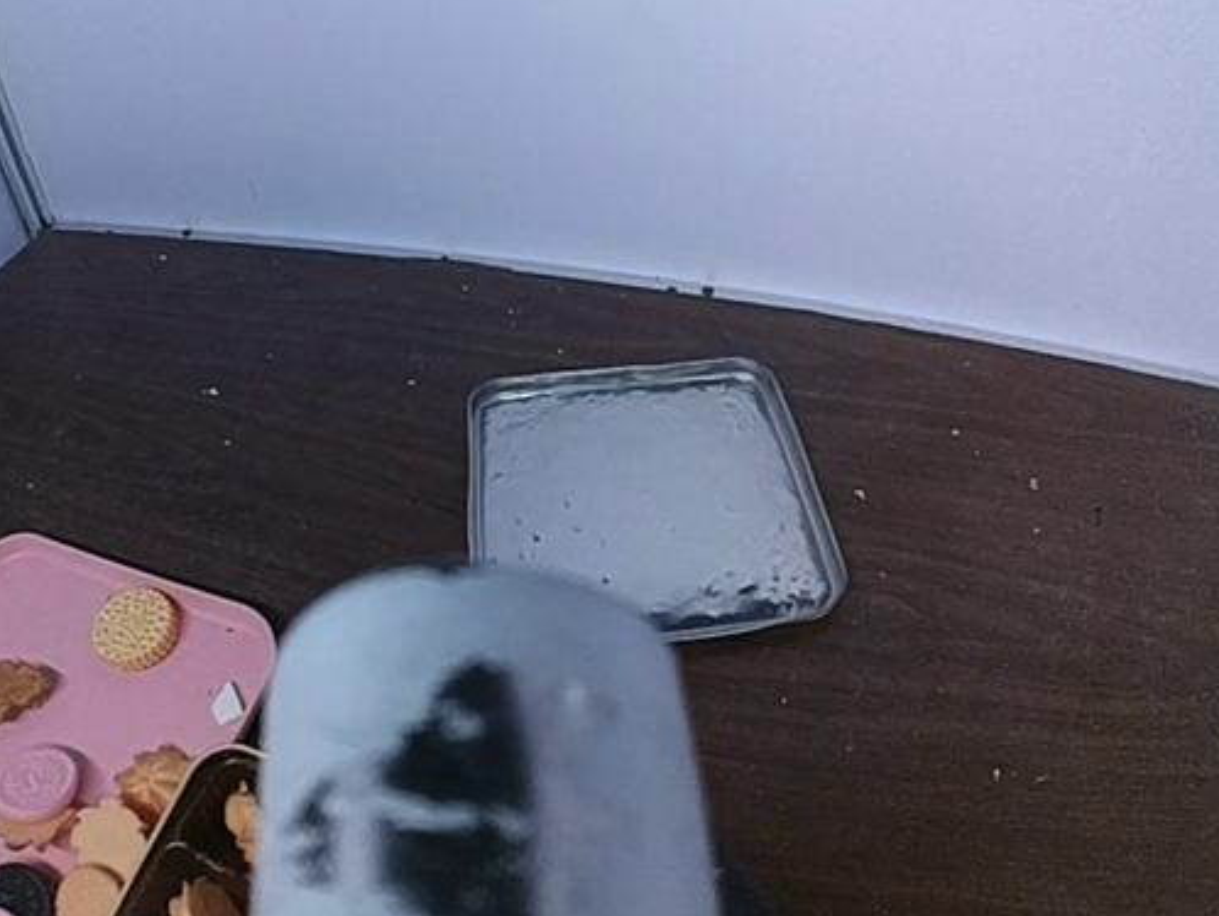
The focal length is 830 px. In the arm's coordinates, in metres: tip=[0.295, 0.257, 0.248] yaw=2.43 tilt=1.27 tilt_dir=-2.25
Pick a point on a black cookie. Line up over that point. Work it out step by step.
Black cookie: pixel (18, 887)
Where the gripper would land: below the image
Offset right in the image ≈ -0.244 m
Offset up in the image ≈ 0.036 m
Image right, in the arm's axes = (cos(yaw), sin(yaw)) = (cos(2.43), sin(2.43)) = (-0.757, 0.653)
Image up, in the arm's axes = (-sin(yaw), cos(yaw)) = (-0.653, -0.757)
Move = offset right · image right + offset up · image up = -0.244 · (-0.757, 0.653) + 0.036 · (-0.653, -0.757) = (0.161, -0.187) m
Goal = tip + move = (0.295, 0.257) + (0.161, -0.187) = (0.456, 0.070) m
Length of the move = √(0.161² + (-0.187)²) = 0.247 m
Lined up to begin with (within 0.02 m)? 0.247 ≥ 0.02, so no
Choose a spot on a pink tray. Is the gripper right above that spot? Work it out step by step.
Pink tray: pixel (28, 596)
Where the gripper would land: below the image
Offset right in the image ≈ -0.306 m
Offset up in the image ≈ 0.206 m
Image right, in the arm's axes = (cos(yaw), sin(yaw)) = (cos(2.43), sin(2.43)) = (-0.757, 0.653)
Image up, in the arm's axes = (-sin(yaw), cos(yaw)) = (-0.653, -0.757)
Move = offset right · image right + offset up · image up = -0.306 · (-0.757, 0.653) + 0.206 · (-0.653, -0.757) = (0.097, -0.356) m
Goal = tip + move = (0.295, 0.257) + (0.097, -0.356) = (0.392, -0.099) m
Length of the move = √(0.097² + (-0.356)²) = 0.369 m
Lined up (within 0.02 m)? 0.369 ≥ 0.02, so no
